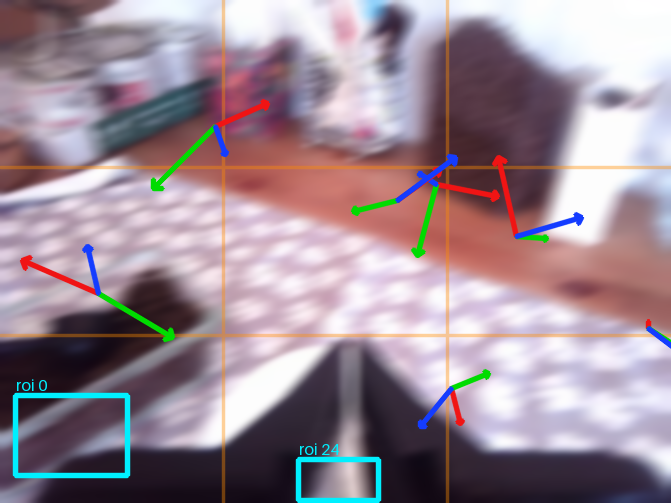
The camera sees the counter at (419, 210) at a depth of 572 millimetres.
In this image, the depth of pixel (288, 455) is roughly 65 millimetres.
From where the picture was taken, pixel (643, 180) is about 580 millimetres away.
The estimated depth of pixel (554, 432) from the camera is 337 millimetres.
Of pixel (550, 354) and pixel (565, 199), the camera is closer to pixel (550, 354).
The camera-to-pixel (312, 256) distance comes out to 498 millimetres.
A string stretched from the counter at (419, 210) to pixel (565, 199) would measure 158 millimetres.
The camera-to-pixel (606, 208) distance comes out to 486 millimetres.
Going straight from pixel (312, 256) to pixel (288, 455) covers 435 millimetres.
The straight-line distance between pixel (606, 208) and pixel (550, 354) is 188 millimetres.
